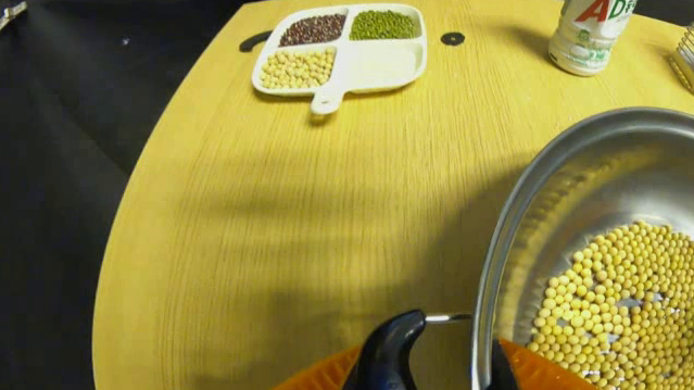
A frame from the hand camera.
Q: What's the distance from my viewpoint to the surface at column 690, row 136 in centimetres? Round it. Format: JSON
A: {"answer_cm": 13}
Q: What's the range from the camera to the surface at column 540, row 291 in centimetres? Round it. Format: JSON
A: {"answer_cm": 16}
Q: Please report the distance between the lens and the surface at column 415, row 276. Use centimetres. Round it. Format: JSON
A: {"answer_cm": 19}
Q: Depth check: is the surface at column 167, row 301 in front of the surface at column 449, row 61 from the camera's point of view? Format: JSON
A: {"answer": true}
Q: What's the distance to the surface at column 178, row 381 from the camera position in centimetres? Round it. Format: JSON
A: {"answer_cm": 17}
Q: Estimate how far from the lens the surface at column 380, row 223 is. Use centimetres. Round it. Format: JSON
A: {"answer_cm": 22}
Q: What is the distance between the surface at column 449, row 61 and the surface at column 167, row 301, measured point to point in centimetres? Round it. Format: JSON
A: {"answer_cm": 33}
